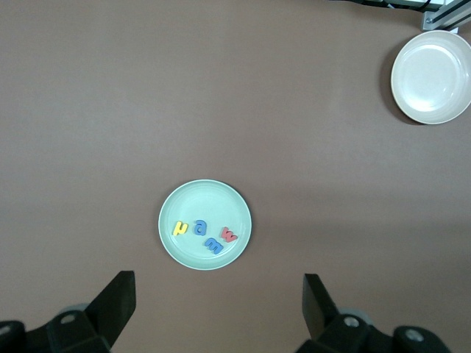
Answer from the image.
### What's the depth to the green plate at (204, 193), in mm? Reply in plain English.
That's 628 millimetres.

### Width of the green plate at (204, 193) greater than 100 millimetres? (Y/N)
Y.

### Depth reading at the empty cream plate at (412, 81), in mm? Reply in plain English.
The empty cream plate at (412, 81) sits about 634 millimetres away.

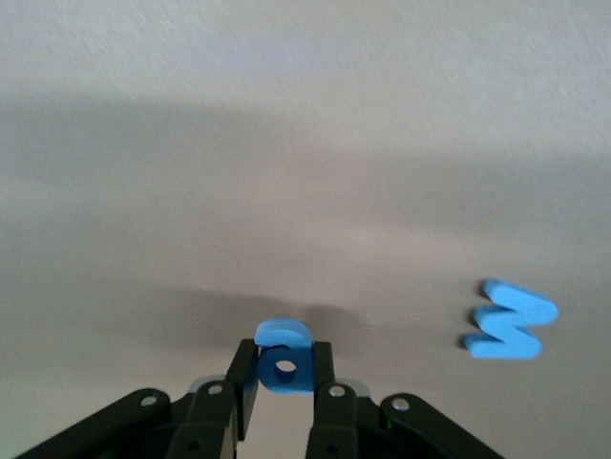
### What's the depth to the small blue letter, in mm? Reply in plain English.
That's 148 millimetres.

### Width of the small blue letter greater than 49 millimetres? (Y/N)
N.

